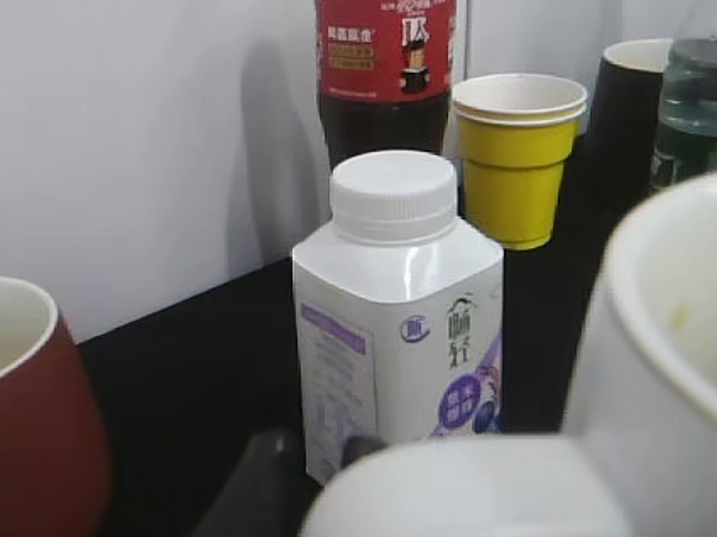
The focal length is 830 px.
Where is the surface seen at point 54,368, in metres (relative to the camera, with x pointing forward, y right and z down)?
(0.246, -0.092, 0.030)

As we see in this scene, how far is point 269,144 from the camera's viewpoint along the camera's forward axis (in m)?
0.440

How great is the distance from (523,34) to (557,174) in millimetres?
147

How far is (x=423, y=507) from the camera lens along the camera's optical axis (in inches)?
2.82

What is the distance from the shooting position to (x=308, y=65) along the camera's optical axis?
44.3 centimetres

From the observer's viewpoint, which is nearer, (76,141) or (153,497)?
(153,497)

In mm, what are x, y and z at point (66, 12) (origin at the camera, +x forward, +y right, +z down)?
(344, -122, -108)

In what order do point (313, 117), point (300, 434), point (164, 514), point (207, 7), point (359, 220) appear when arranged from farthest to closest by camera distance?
point (313, 117) → point (207, 7) → point (300, 434) → point (164, 514) → point (359, 220)

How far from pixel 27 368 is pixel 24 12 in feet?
0.558

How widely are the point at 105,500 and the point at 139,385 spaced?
0.284 ft

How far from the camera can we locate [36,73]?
1.123 feet

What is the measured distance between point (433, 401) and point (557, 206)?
11.69 inches

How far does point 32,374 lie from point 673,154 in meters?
0.324

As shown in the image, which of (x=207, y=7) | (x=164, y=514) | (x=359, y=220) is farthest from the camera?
(x=207, y=7)

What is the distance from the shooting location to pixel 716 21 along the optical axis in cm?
40.2

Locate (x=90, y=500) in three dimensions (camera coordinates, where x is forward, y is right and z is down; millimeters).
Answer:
(262, -86, 75)

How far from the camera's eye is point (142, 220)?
39.9 cm

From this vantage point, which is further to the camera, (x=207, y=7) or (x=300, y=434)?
(x=207, y=7)

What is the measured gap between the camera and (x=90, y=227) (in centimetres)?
38.1

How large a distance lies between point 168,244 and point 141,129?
6.1 cm

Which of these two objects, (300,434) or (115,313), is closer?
(300,434)

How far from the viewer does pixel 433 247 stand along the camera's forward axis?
25.7 cm

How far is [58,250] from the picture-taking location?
0.372m
